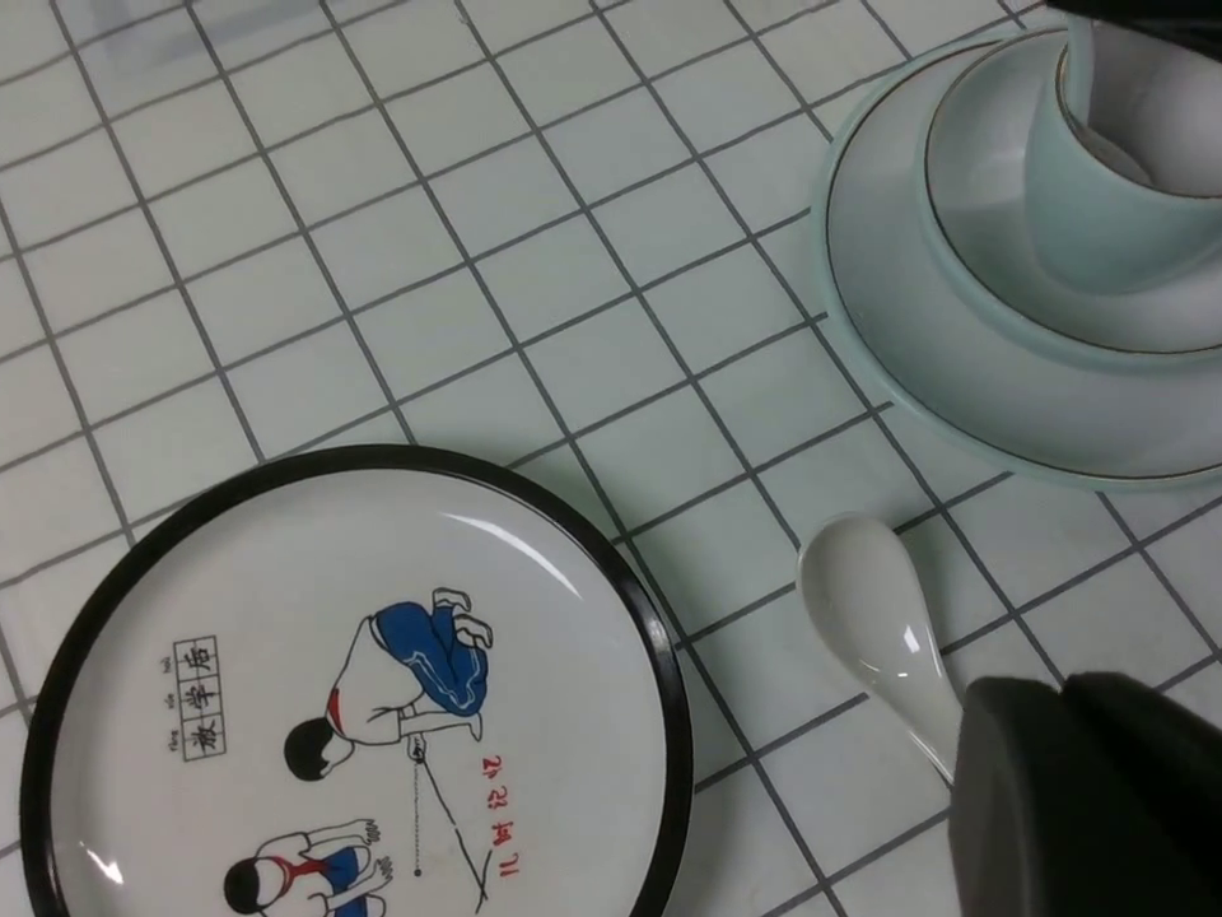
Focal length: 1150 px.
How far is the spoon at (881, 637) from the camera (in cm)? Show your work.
Physical size ≈ 8.3 cm
Edges: (830, 521), (943, 779)
Size in pixels = sqrt((943 - 830)^2 + (779 - 521)^2) = 282 px
Depth = focal length * physical size / size in pixels = 1150 * 8.3 / 282 = 33.8 cm
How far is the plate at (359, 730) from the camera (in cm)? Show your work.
Physical size ≈ 18.3 cm
Edges: (46, 681), (679, 681)
Size in pixels = 679 - 46 = 633 px
Depth = focal length * physical size / size in pixels = 1150 * 18.3 / 633 = 33.2 cm
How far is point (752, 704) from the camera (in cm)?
35.2
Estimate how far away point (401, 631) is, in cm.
35.5
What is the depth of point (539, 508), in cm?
35.3
